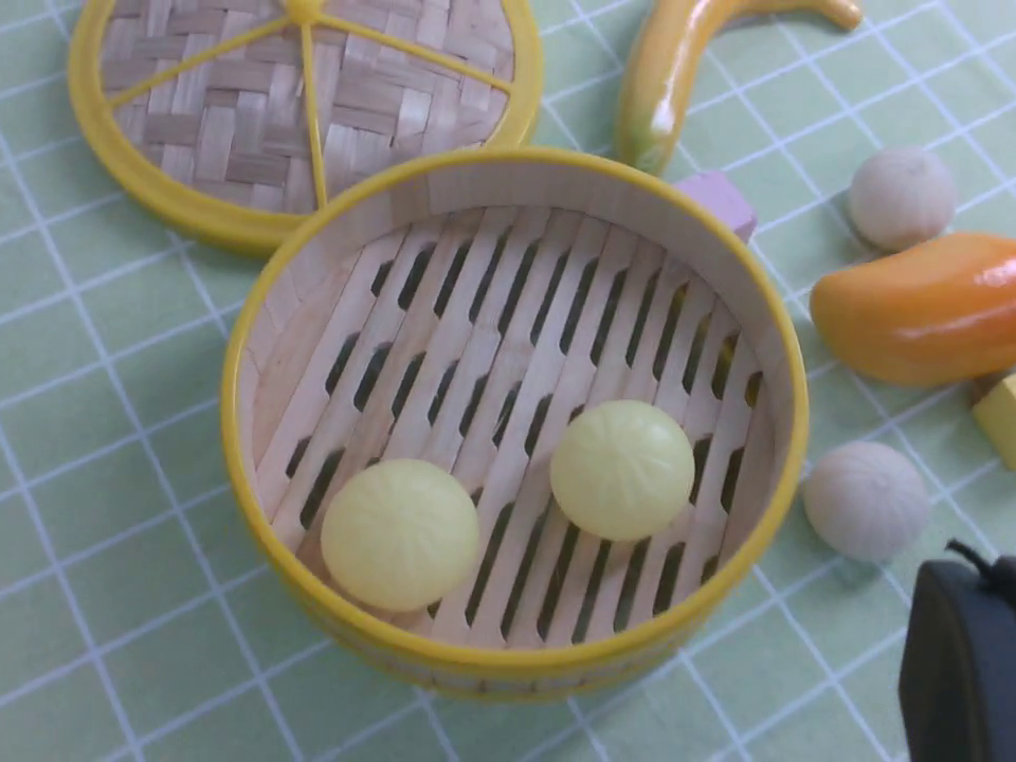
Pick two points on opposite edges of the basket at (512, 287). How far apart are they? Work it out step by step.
Actual size: about 21.4 cm
Opposite edges: (308, 220), (714, 606)
Apparent size = sqrt((714 - 308)^2 + (606 - 220)^2) = 560 px
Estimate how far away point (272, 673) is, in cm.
36.6
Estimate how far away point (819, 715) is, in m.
0.384
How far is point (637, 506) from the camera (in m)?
0.357
